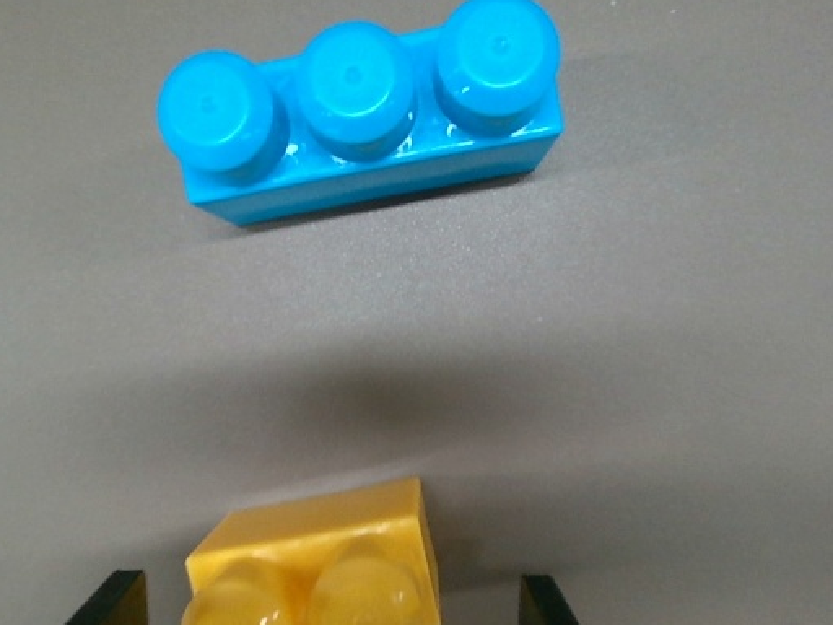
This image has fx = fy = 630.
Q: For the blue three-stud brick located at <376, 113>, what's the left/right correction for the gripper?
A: right: 1.0 centimetres
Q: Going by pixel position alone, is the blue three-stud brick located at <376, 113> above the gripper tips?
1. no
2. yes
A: 2
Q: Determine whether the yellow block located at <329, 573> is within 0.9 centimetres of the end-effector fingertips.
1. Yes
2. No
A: 2
